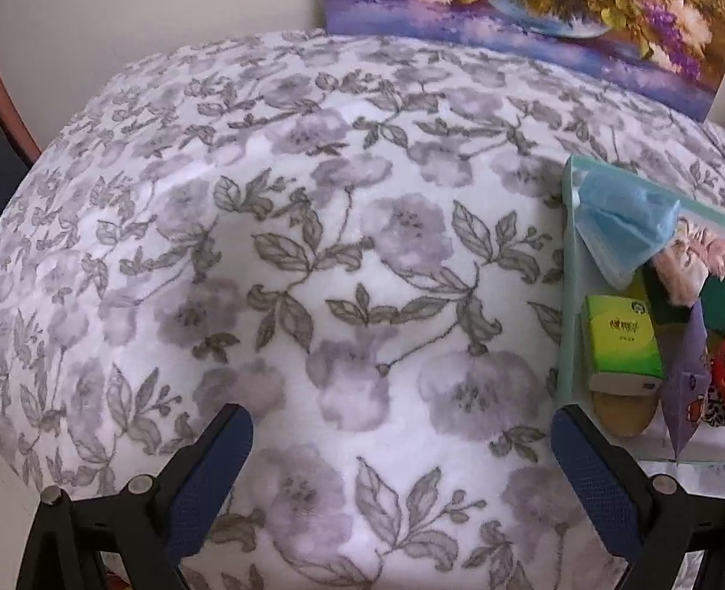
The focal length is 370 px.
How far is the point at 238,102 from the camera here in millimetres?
374

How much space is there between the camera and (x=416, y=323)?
23.0cm

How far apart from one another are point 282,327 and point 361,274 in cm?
6.4

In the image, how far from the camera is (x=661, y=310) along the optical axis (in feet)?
0.60

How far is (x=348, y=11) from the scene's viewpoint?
0.41 metres

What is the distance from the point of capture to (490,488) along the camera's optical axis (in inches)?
7.01

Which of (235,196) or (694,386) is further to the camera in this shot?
(235,196)

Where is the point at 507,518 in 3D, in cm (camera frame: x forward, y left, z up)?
(16.8, -8.0, -12.8)

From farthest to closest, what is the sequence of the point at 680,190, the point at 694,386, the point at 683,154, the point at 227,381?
the point at 683,154, the point at 680,190, the point at 227,381, the point at 694,386

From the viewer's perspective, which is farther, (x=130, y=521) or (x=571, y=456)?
(x=571, y=456)

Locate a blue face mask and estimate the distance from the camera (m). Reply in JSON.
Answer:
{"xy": [620, 224], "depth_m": 0.200}

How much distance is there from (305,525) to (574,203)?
29.2cm

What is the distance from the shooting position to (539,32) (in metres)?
0.34

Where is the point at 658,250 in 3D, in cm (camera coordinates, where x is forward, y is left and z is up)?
(17.3, -18.5, 3.0)

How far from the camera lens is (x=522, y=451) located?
185mm

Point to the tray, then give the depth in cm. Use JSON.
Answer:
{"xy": [569, 277], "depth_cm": 20.9}

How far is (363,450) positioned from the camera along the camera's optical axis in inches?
7.75

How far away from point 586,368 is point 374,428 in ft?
0.46

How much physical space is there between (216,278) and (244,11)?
0.53 metres

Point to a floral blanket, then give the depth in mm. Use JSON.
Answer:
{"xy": [341, 283], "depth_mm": 248}
